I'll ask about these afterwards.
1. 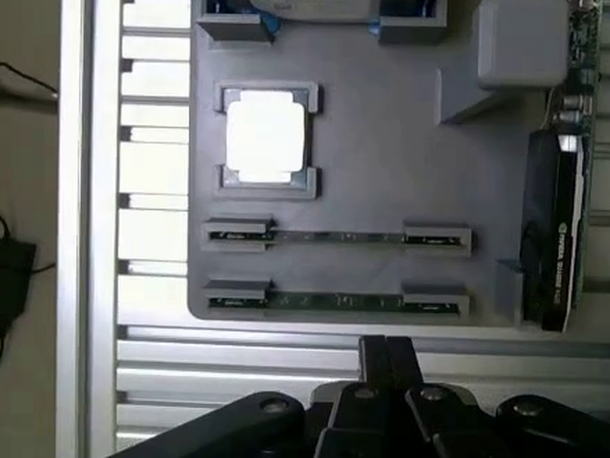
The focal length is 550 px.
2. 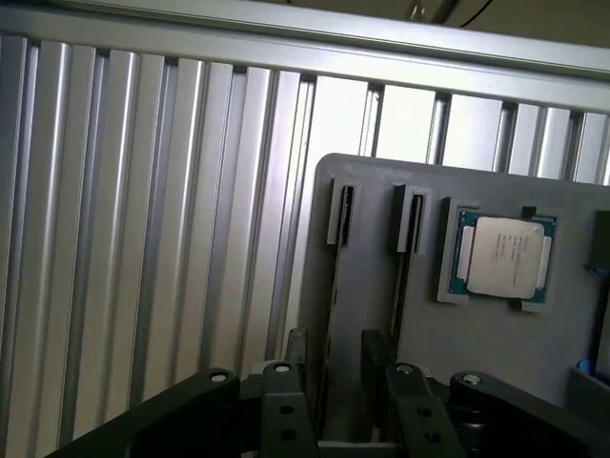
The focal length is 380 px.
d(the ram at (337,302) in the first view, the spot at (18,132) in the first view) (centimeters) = 113.7
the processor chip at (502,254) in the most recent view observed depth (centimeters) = 20.0
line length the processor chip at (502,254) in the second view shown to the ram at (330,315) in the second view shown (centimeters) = 9.8
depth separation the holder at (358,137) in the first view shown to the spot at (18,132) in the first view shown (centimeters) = 91.5
